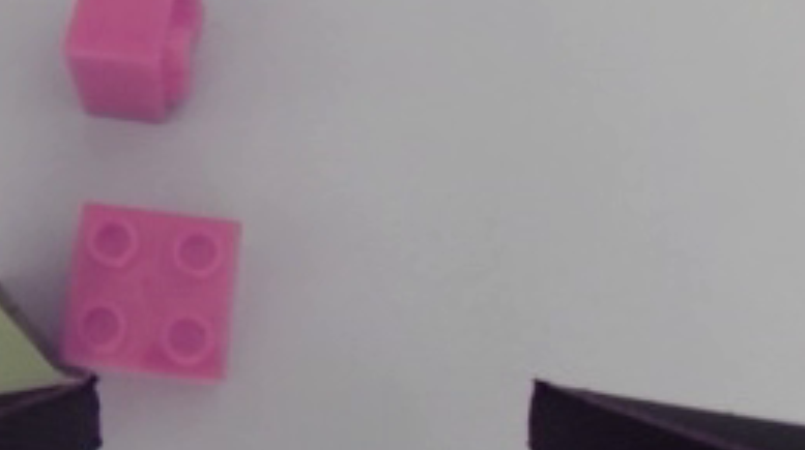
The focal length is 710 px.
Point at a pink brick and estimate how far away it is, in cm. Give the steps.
Pixel: (147, 321)
Endpoints: (71, 283), (232, 302)
Size in pixels = √((232 − 71)² + (302 − 283)²) = 162 px
Physical size ≈ 3.1 cm
Distance from the camera = focal length × physical size ÷ size in pixels = 710 × 3.1 ÷ 162 = 13.6 cm
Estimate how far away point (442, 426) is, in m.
0.151
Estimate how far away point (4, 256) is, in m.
0.144
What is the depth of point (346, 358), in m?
0.151
